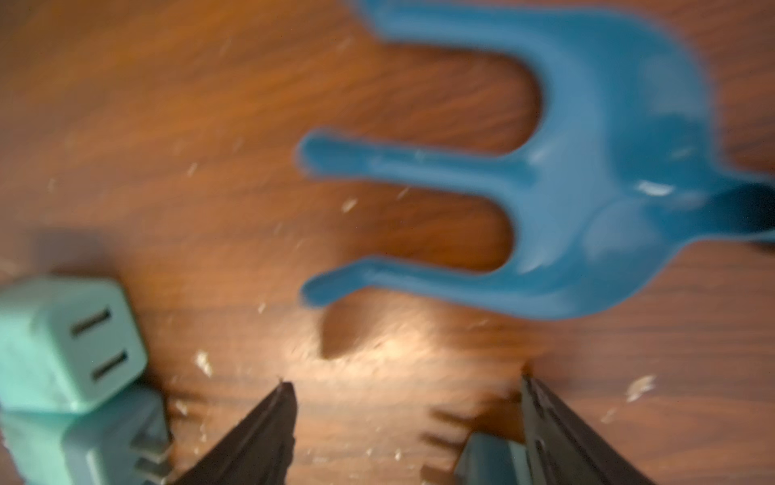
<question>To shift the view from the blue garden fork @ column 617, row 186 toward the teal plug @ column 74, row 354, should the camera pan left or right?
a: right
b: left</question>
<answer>b</answer>
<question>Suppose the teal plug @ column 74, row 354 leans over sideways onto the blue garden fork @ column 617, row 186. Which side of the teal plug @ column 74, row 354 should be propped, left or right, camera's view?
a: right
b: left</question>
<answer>a</answer>
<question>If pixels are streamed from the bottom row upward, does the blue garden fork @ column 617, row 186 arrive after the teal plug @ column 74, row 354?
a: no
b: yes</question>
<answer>b</answer>
